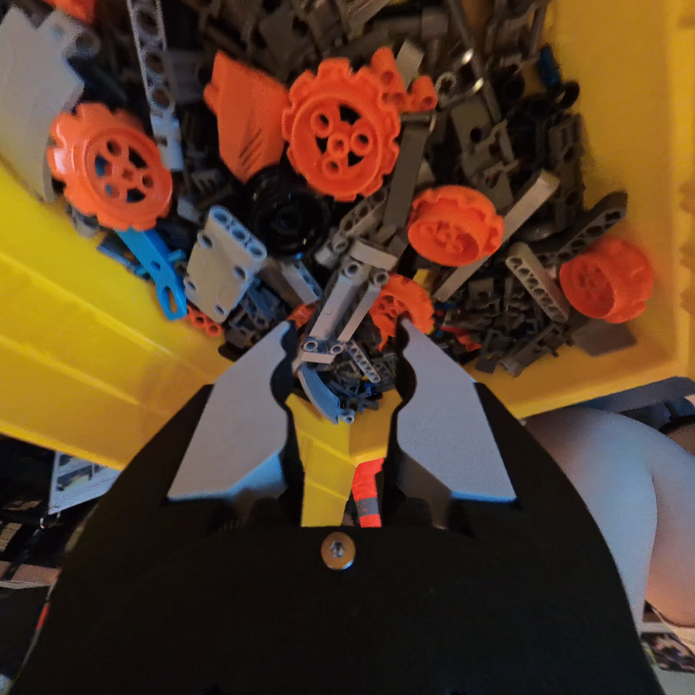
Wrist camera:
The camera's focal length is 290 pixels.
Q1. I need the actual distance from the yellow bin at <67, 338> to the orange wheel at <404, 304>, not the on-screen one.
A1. 139 millimeters

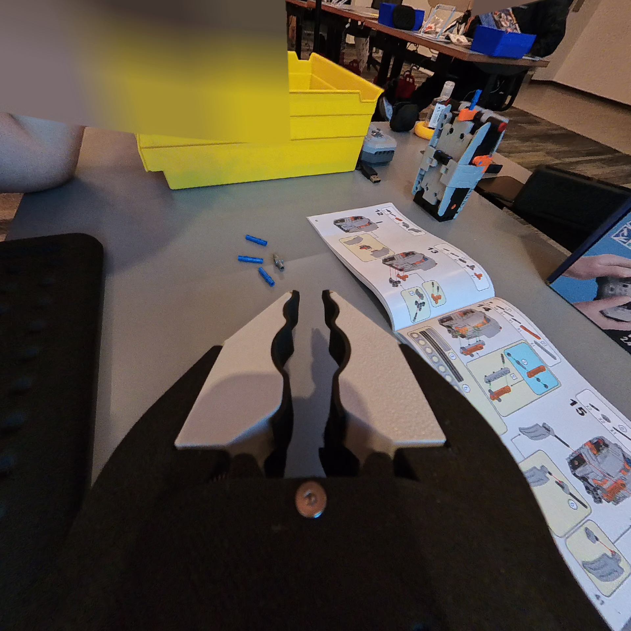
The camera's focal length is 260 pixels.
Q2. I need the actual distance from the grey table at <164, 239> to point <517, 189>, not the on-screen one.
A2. 525 millimeters

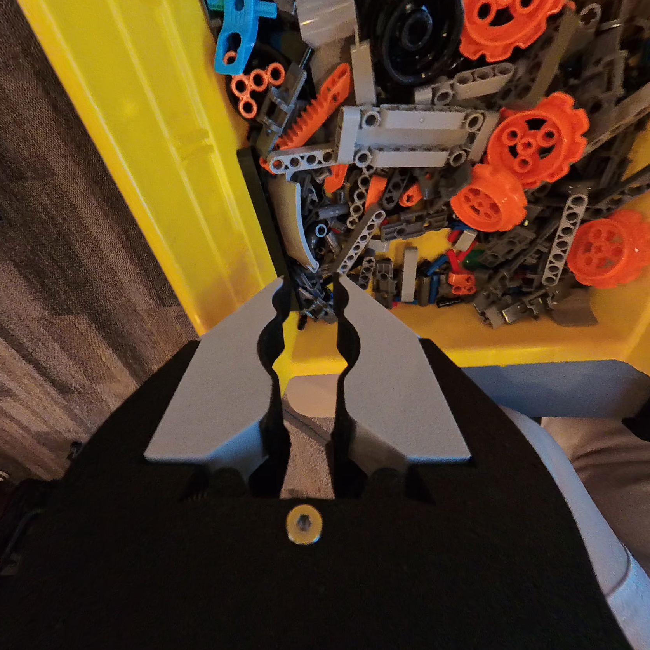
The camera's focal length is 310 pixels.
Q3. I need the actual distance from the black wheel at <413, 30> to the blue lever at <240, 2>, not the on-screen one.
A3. 69 millimeters

